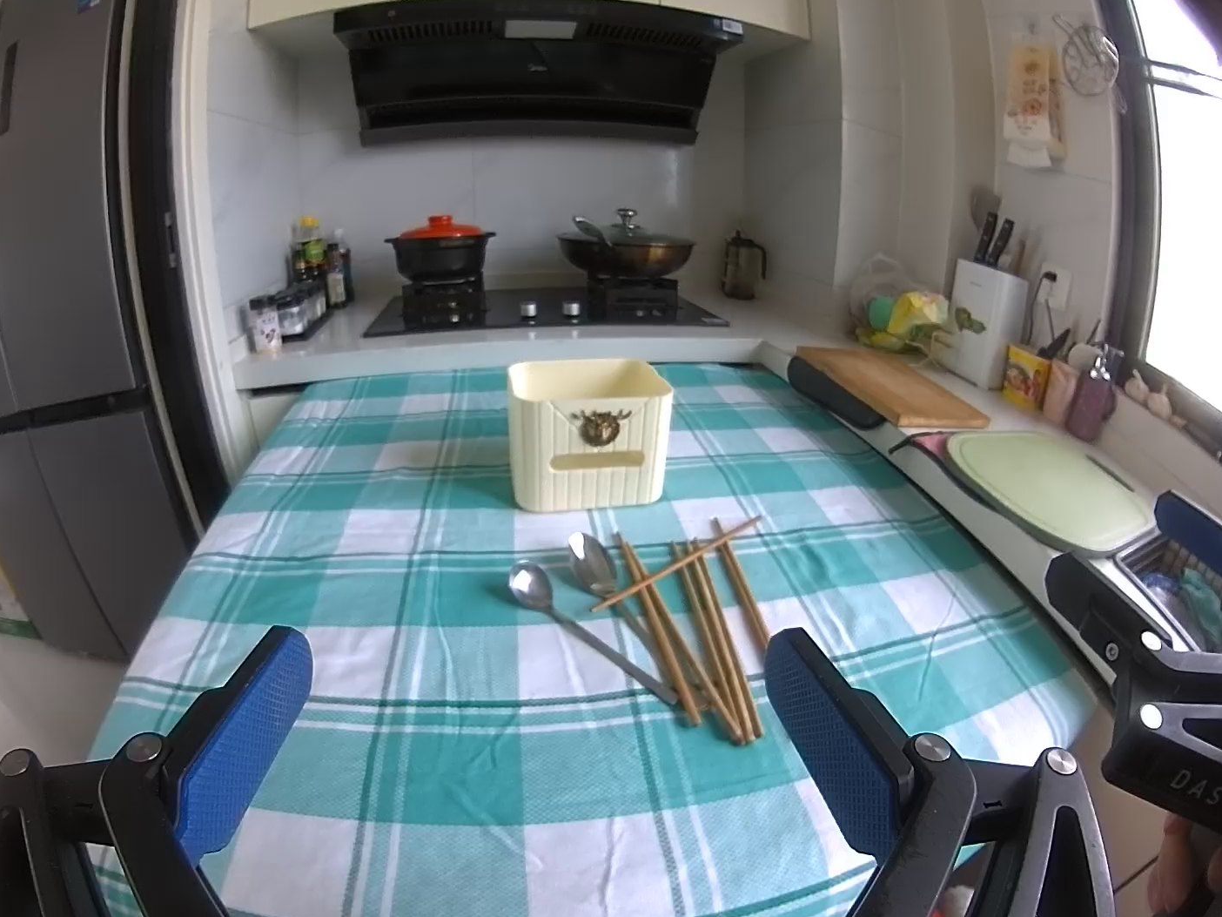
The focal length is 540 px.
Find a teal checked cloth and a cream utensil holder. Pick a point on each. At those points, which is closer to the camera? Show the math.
Teal checked cloth: pixel (471, 792), depth ≈ 28.8 cm
Cream utensil holder: pixel (587, 426), depth ≈ 51.7 cm
Compare the depths: 28.8 < 51.7
Closer: teal checked cloth
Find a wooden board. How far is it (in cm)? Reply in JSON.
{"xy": [887, 382], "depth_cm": 71.4}
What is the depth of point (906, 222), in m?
0.919
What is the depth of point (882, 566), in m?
0.462
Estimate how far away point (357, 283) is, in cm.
137.9
